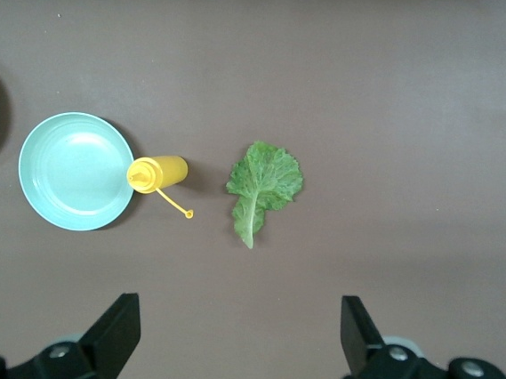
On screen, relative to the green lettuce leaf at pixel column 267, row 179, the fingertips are lower.
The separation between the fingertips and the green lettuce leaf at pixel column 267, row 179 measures 41.2cm.
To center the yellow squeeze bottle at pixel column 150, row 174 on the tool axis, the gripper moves 13.4cm left and 3.2cm up.
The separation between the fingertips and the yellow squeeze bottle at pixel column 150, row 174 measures 31.5cm.
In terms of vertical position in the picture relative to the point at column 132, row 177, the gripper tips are further down.
